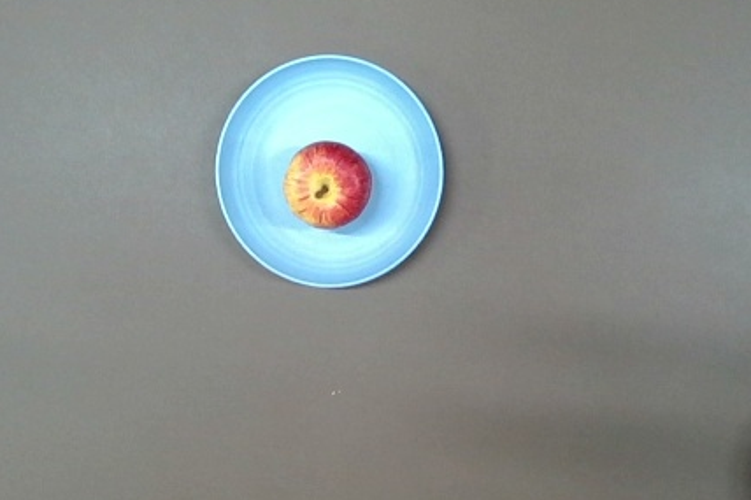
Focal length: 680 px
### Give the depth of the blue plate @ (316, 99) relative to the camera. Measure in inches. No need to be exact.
23 inches

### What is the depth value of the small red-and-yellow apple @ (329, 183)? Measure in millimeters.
551 millimeters

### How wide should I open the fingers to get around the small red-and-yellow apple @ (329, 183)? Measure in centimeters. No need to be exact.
7 centimeters

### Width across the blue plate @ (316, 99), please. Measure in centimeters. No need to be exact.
20 centimeters

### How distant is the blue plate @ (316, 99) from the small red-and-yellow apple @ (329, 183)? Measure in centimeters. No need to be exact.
10 centimeters

